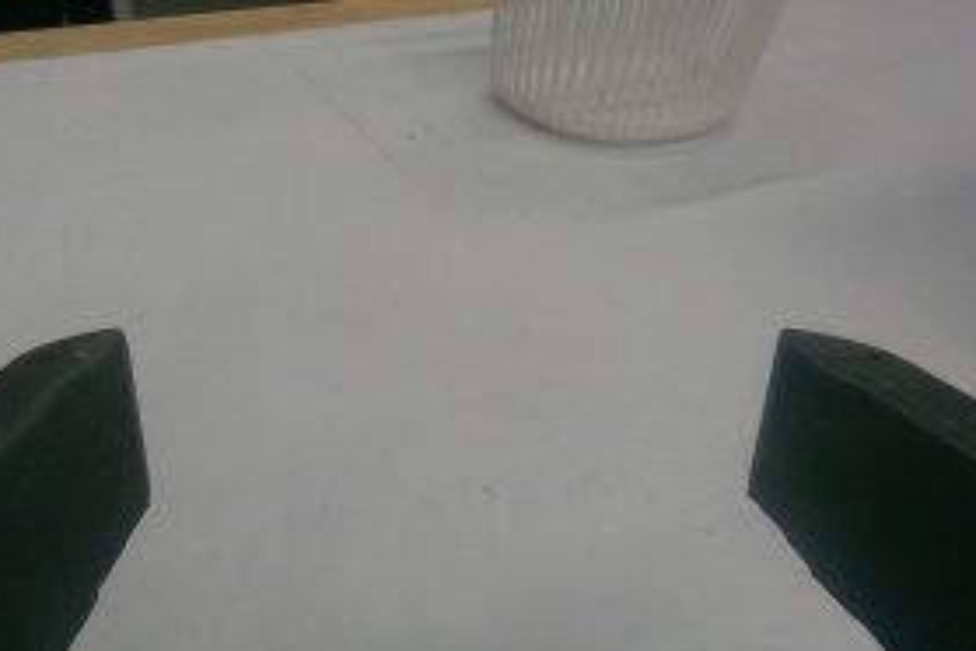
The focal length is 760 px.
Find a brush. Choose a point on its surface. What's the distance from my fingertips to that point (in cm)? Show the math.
Where the fingertips would meet: pixel (446, 387), depth ≈ 10.8 cm
Brush: pixel (634, 68), depth ≈ 31.7 cm
Forward = object depth - fingertip depth = 31.7 - 10.8 = 20.9 cm
Right of the fingertips ≈ 8.8 cm
Down from the fingertips ≈ -14.3 cm
Total distance = √(forward² + right² + down²) = √(20.9² + 8.8² + (-14.3)²) = 26.8 cm
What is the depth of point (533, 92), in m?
0.339
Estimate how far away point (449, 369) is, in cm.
23.2
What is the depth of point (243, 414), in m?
0.212
